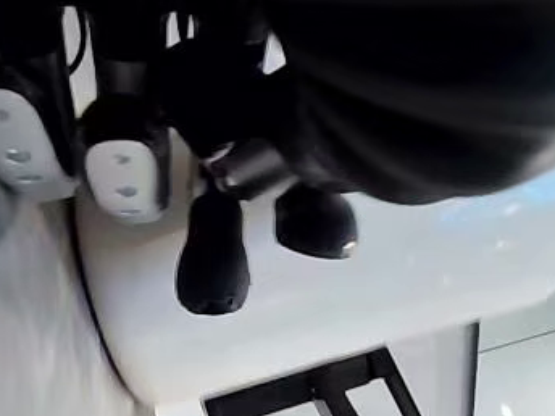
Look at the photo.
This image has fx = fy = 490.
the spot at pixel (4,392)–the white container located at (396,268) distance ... 0.135 m
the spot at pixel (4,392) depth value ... 0.077 m
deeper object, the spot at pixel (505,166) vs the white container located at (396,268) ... the white container located at (396,268)
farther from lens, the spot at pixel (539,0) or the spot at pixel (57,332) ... the spot at pixel (57,332)
